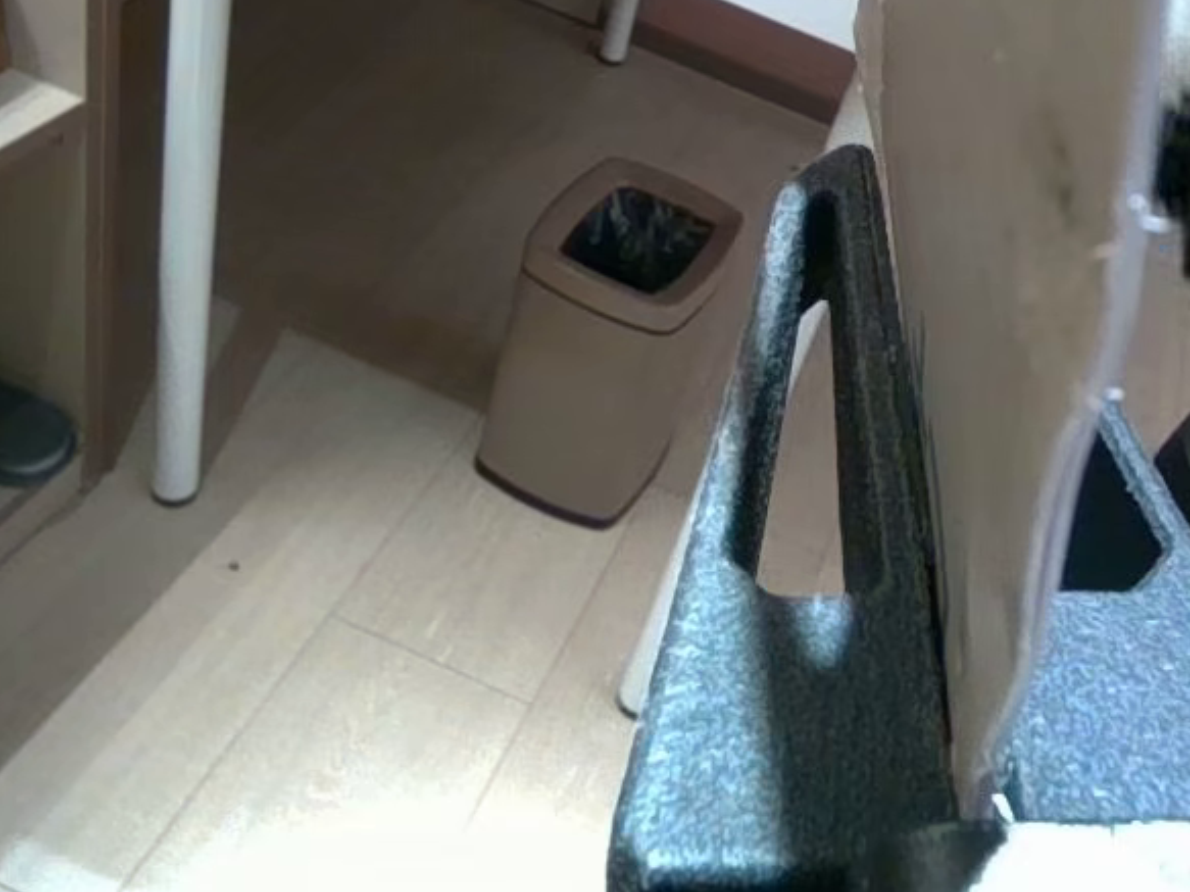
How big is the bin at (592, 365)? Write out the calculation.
Actual size: about 35.4 cm
Edge pixels: (546, 511), (656, 169)
Size in pixels = sqrt((656 - 546)^2 + (511 - 169)^2) = 359 px
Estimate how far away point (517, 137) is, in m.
1.80
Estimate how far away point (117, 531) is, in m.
1.15
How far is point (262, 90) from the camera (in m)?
1.70
